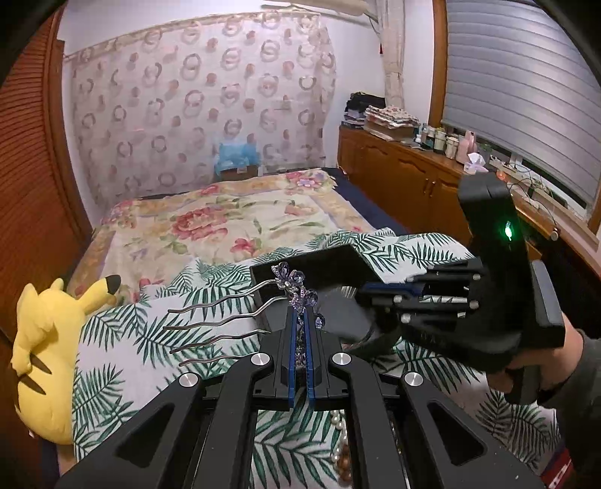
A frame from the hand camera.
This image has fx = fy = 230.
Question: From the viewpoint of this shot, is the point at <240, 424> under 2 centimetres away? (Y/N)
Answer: N

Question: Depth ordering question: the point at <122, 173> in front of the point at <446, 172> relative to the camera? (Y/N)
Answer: N

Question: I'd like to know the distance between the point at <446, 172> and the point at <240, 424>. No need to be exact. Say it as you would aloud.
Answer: One hundred forty-eight centimetres

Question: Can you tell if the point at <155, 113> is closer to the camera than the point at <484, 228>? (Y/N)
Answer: N

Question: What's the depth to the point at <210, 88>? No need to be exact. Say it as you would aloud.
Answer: One hundred thirty-eight centimetres

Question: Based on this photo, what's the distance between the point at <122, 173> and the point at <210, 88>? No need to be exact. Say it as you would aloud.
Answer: One hundred two centimetres

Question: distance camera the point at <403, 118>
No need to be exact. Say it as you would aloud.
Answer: One hundred thirty-seven centimetres

